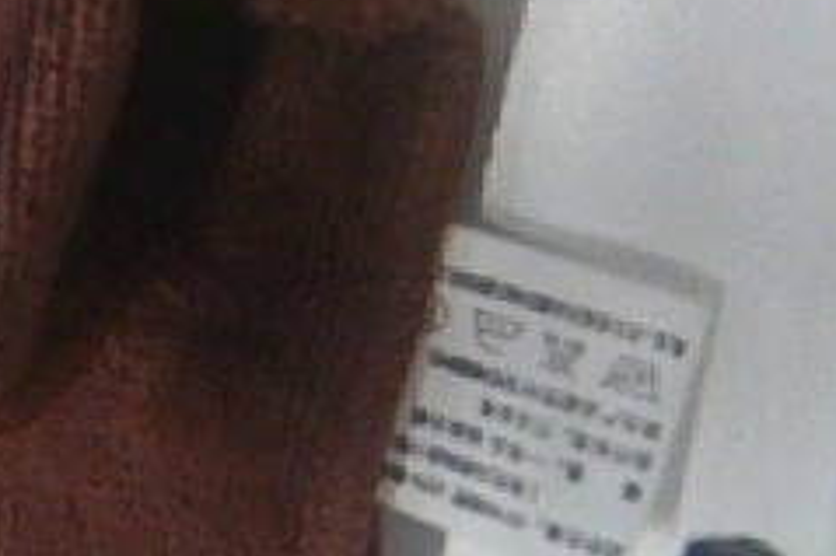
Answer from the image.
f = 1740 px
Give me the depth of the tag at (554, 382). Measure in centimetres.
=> About 14.8 cm.
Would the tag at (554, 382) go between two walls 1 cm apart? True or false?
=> False.
